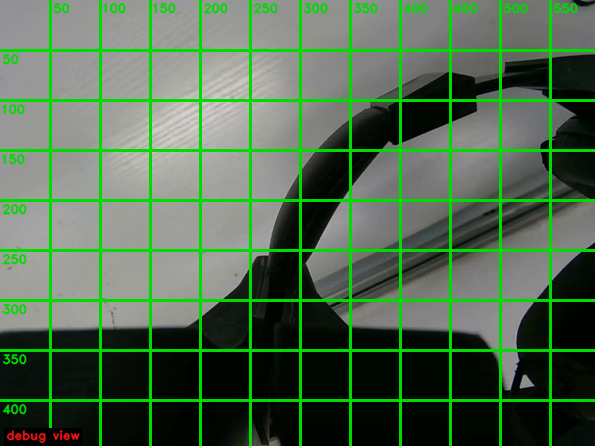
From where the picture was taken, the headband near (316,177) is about 0.105 metres away.
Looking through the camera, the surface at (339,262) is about 0.355 metres away.
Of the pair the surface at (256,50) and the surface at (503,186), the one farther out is the surface at (503,186).
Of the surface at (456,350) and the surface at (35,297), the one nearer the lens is the surface at (456,350).
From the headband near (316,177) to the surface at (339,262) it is 0.257 metres.
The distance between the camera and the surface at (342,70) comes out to 0.290 metres.
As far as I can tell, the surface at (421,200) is 0.332 metres from the camera.
